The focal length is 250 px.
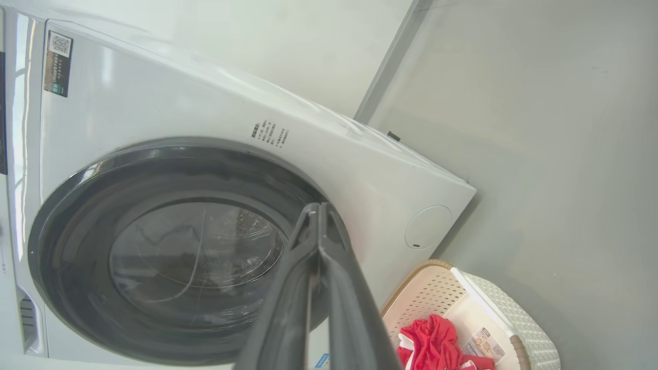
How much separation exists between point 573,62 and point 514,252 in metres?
0.357

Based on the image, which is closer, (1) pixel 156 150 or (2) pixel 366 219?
(1) pixel 156 150

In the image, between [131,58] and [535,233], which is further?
[535,233]

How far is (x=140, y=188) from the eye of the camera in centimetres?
33.8

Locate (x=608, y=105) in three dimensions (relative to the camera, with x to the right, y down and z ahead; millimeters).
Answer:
(433, -155, 373)

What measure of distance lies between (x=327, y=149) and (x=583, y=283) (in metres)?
0.424

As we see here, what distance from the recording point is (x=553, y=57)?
469mm

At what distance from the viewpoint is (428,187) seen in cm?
47.9

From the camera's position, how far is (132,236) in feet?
1.273

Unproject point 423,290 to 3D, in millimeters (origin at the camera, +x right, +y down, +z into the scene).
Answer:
(179, 163, 486)

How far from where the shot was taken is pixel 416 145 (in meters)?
0.780

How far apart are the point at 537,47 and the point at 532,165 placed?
0.847 ft

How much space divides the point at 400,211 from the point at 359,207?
89mm

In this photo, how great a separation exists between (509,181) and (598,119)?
0.159 metres

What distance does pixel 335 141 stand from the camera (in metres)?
0.393

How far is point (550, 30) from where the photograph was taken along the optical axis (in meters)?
0.485

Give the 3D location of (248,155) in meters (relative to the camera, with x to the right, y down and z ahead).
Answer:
(-0.109, -0.067, 0.343)

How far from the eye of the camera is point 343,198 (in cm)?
43.8

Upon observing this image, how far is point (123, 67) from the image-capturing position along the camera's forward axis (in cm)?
28.2

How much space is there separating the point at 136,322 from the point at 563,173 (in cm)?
79.2

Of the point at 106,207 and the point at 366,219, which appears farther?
the point at 366,219
